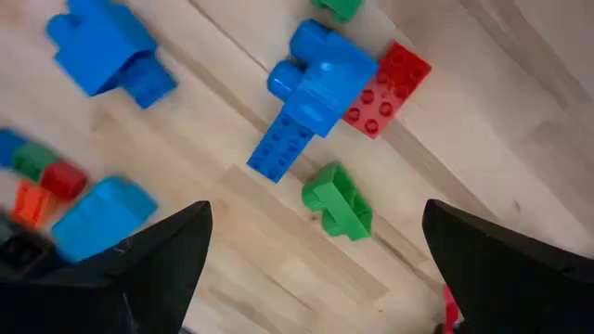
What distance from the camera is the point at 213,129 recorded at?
270mm

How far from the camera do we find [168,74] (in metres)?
0.248

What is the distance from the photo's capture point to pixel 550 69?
0.204 metres

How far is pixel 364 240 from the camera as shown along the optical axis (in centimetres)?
30.0

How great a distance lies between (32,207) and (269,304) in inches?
11.37

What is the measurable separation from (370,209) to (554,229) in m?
0.158

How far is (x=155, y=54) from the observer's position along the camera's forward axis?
246 mm

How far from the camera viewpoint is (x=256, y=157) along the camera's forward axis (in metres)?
0.252

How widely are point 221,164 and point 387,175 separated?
6.01 inches

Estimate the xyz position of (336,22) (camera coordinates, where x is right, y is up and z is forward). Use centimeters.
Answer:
(2.9, 10.1, 21.3)

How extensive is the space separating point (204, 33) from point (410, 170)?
200mm

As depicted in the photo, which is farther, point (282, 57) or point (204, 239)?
point (282, 57)

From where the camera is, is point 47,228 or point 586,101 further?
point 47,228

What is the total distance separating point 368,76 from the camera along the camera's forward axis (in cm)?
19.7

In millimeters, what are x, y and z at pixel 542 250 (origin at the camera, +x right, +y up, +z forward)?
(58, -20, 70)

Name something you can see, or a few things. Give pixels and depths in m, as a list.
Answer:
- red brick [388,88]: 0.208 m
- blue block [311,88]: 0.207 m
- small green block [339,200]: 0.243 m

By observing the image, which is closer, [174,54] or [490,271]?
[490,271]

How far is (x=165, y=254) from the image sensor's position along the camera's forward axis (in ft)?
0.241
